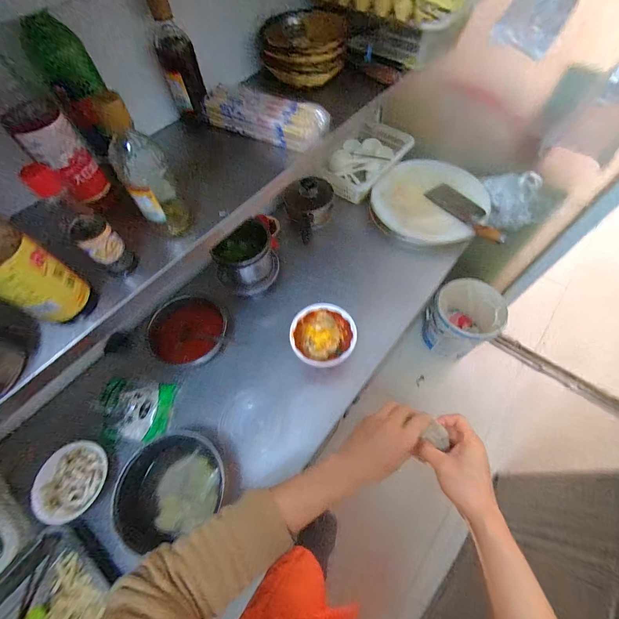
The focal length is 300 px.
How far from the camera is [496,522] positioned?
36.1 cm

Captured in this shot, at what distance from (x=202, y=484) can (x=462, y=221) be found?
3.292ft

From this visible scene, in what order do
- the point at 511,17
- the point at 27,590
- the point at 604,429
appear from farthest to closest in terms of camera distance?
the point at 604,429
the point at 511,17
the point at 27,590

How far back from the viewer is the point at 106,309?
0.431m

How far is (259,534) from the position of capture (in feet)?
1.166

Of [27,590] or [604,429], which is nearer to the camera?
[27,590]

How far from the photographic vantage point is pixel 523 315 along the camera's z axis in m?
1.574

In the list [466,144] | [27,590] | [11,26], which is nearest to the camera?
[11,26]

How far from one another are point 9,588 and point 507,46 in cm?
161.2

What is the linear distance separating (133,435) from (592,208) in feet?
4.683

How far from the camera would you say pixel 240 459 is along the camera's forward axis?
686mm

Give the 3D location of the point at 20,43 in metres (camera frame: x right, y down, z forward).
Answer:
(-0.365, -0.337, 0.381)

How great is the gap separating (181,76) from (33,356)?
536 mm

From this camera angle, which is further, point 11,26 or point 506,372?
point 506,372

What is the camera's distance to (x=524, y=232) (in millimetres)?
1135

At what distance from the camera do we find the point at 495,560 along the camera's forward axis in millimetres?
348

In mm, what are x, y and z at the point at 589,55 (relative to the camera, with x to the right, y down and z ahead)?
(667, -603, 716)

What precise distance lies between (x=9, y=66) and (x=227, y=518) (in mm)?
609

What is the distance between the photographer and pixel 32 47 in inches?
15.42

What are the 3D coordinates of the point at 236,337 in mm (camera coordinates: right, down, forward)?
(-198, 76, 816)

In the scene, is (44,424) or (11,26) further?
(44,424)

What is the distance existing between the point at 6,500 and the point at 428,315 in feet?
4.863

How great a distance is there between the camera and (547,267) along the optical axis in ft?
3.700
